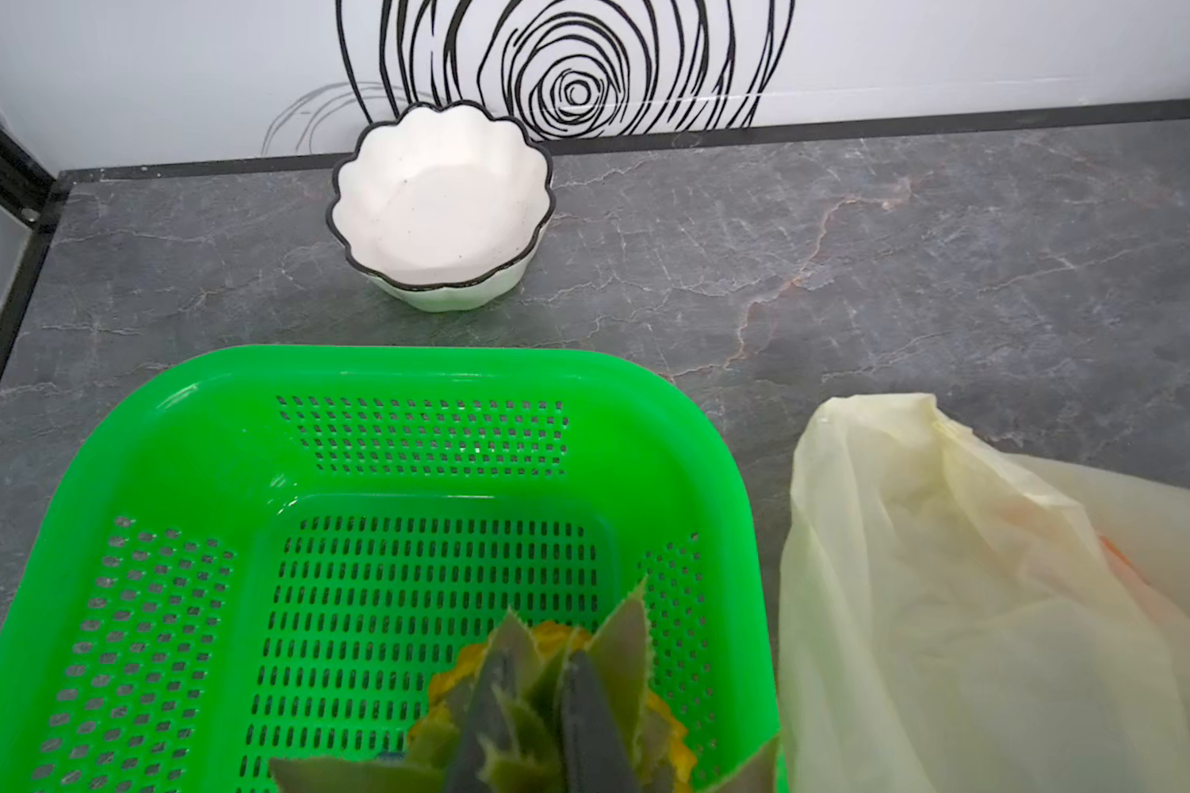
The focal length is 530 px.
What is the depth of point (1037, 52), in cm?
40.2
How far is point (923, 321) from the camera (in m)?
0.340
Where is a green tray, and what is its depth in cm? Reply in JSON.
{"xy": [313, 509], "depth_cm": 29.2}
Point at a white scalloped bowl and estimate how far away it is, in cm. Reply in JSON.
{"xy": [440, 212], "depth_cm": 36.7}
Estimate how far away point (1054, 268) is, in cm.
35.4
